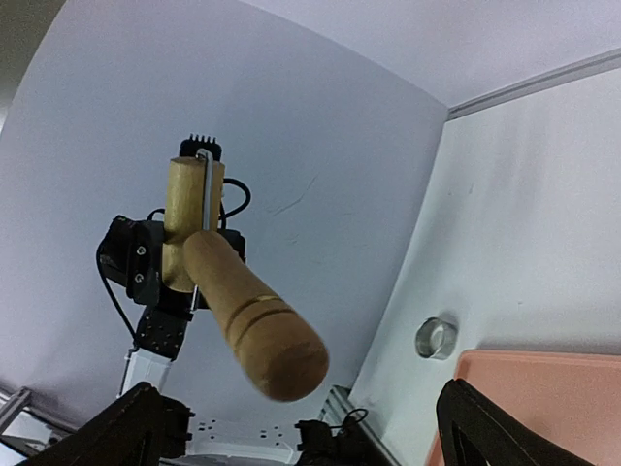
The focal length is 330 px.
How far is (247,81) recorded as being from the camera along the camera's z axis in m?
0.64

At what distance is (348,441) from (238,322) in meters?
0.57

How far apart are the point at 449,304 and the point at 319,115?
462mm

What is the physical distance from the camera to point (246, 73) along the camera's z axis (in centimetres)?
64.0

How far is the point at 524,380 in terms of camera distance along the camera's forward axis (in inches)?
12.99

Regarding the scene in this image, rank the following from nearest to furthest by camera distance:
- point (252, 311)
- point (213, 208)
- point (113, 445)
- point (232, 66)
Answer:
point (113, 445) < point (252, 311) < point (213, 208) < point (232, 66)

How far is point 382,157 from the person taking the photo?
0.73m

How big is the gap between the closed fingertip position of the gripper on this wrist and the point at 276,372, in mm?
17

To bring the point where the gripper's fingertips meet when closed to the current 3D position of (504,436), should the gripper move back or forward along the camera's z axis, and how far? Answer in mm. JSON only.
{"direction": "back", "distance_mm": 31}

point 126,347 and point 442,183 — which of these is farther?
point 442,183

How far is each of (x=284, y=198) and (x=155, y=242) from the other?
0.46 m

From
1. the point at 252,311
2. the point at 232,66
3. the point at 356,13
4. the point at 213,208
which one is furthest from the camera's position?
the point at 232,66

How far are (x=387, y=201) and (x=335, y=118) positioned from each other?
21.9 cm

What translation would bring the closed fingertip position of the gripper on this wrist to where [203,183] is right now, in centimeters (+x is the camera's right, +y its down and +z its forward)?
(-6.9, -8.5, 12.2)

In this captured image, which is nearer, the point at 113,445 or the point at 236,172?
the point at 113,445

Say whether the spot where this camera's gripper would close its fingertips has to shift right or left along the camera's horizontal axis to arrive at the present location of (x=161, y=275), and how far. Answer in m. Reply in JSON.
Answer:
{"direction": "left", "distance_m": 0.112}

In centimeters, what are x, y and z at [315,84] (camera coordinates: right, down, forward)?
(2.7, -32.5, 68.2)

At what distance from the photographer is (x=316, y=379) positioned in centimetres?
11.1

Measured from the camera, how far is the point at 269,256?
68.2 cm

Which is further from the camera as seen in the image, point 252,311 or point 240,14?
point 240,14

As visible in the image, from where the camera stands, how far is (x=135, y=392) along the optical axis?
0.08 m

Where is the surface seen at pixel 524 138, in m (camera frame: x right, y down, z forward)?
(0.383, -0.166, 0.478)

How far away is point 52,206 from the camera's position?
0.55m

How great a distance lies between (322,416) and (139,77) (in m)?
0.88

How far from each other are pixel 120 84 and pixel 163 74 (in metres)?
0.09

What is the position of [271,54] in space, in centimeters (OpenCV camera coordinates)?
(-7.0, -38.6, 65.0)

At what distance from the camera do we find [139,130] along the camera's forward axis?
0.59 meters
